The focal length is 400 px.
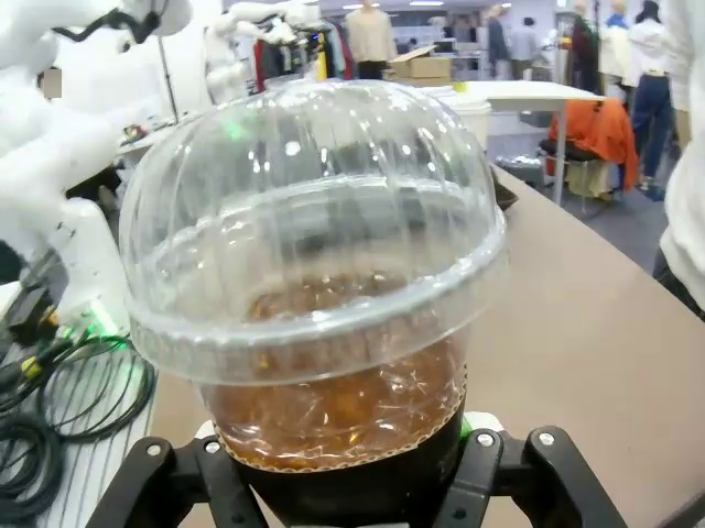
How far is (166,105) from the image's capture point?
216.6 cm

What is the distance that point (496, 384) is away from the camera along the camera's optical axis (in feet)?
1.060

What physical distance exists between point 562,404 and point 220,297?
313 mm

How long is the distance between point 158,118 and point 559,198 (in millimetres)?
2632

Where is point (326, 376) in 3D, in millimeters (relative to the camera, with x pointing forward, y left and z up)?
(71, 5, -19)

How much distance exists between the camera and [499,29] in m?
5.282

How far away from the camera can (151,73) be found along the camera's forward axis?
200.3cm

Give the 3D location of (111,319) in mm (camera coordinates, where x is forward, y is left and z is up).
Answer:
(634, 442, -83)

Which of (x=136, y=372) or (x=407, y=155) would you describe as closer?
(x=407, y=155)

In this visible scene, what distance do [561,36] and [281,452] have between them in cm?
571.1

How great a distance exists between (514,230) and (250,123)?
0.533 meters

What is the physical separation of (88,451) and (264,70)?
3958mm

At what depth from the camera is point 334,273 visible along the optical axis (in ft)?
0.249

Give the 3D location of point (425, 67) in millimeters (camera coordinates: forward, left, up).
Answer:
(1582, -318, 913)

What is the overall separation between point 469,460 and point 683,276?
542 millimetres

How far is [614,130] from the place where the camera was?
86.87 inches

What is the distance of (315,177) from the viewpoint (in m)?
0.076

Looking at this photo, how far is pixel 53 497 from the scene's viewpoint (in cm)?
37.1

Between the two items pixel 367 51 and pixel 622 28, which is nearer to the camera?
pixel 622 28

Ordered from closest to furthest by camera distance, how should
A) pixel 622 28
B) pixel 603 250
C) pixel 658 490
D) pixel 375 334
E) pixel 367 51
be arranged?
pixel 375 334, pixel 658 490, pixel 603 250, pixel 622 28, pixel 367 51

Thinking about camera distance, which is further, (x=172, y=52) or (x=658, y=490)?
(x=172, y=52)

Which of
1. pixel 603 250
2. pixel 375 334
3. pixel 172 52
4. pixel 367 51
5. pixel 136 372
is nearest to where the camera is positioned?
pixel 375 334

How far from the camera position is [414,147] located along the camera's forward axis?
0.079 meters
